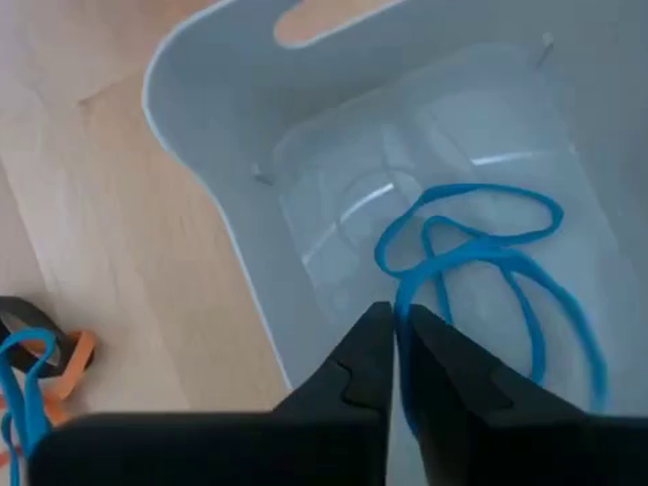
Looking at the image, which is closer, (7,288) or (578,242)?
(578,242)

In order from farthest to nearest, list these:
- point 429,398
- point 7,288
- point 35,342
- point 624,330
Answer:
point 7,288, point 35,342, point 624,330, point 429,398

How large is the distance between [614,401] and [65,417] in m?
0.236

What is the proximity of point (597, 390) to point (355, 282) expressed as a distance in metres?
0.106

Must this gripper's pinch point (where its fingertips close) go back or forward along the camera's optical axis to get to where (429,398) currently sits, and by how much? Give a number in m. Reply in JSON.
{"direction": "back", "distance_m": 0.027}

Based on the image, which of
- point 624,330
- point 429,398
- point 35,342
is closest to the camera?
point 429,398

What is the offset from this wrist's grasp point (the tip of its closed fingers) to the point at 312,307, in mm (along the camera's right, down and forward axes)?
(-24, 8, 77)

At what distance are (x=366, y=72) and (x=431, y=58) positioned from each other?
30 mm

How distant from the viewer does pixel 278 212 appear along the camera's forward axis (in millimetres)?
192

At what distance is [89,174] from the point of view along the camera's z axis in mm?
220

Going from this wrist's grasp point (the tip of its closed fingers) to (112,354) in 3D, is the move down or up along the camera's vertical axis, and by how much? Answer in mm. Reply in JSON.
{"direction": "down", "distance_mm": 33}

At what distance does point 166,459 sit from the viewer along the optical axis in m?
0.037

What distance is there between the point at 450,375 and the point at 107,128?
0.687 ft

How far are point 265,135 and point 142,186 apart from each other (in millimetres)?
70

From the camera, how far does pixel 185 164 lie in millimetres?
131

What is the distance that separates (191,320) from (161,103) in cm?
11.0

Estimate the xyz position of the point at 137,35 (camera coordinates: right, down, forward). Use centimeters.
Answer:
(-8.9, -10.0, 21.8)

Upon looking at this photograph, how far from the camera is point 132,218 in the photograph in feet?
0.703

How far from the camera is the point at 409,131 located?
0.185 meters

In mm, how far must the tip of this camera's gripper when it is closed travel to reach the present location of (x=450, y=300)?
78

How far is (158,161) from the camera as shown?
213 mm

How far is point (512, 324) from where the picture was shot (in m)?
0.173

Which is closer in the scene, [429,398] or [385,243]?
[429,398]

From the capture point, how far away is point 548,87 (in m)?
0.171

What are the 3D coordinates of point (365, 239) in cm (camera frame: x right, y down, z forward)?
(1.8, -0.1, 18.8)

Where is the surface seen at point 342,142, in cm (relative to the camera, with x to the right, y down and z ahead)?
(0.8, -4.4, 19.1)
